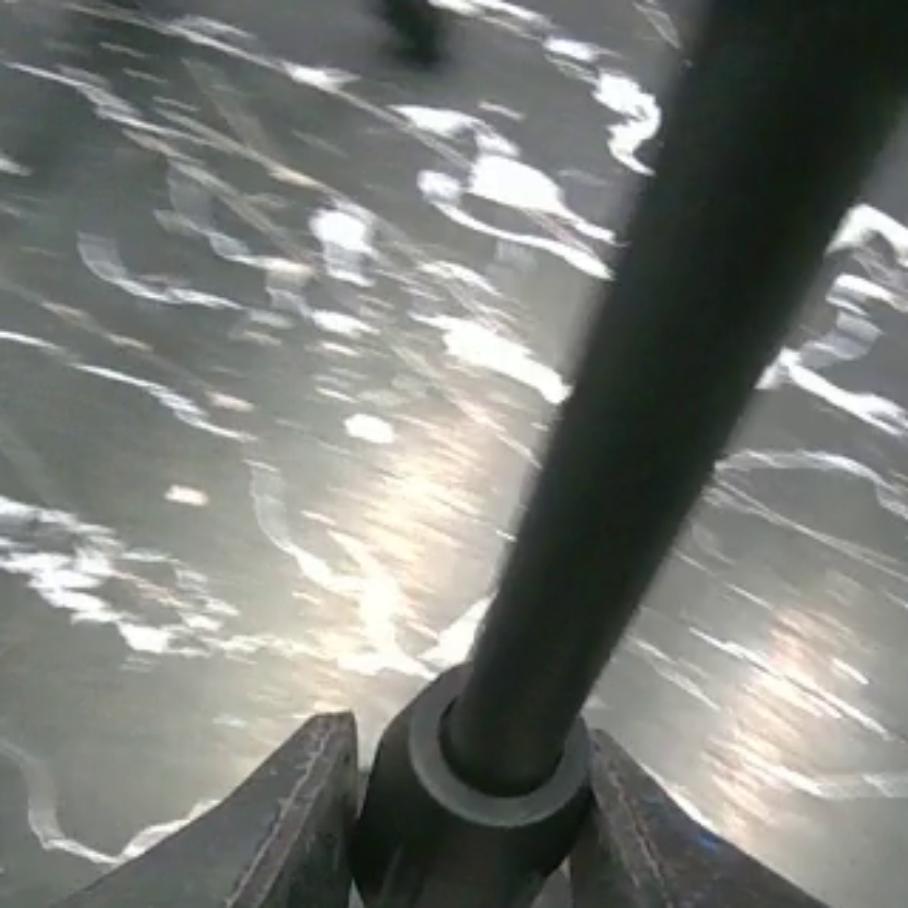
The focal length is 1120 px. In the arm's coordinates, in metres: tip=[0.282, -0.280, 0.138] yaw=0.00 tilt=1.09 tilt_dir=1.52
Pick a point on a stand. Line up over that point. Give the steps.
Stand: pixel (682, 378)
Spot straight below the gripper: (461, 749)
Error right in the picture ≈ 0.006 m
Error up in the picture ≈ 0.014 m
Picture right, in the arm's axes = (cos(yaw), sin(yaw)) = (cos(0.00), sin(0.00)) = (1.000, 0.000)
Picture up, in the arm's axes = (-sin(yaw), cos(yaw)) = (0.000, 1.000)
Move = error right × picture right + error up × picture up = 0.006 × (1.000, 0.000) + 0.014 × (0.000, 1.000) = (0.006, 0.014) m
Target = tip + move = (0.282, -0.280) + (0.006, 0.014) = (0.288, -0.266) m
Length of the move = √(0.006² + 0.014²) = 0.015 m
Lined up before moving (within 0.02 m)? 0.015 < 0.02, so yes
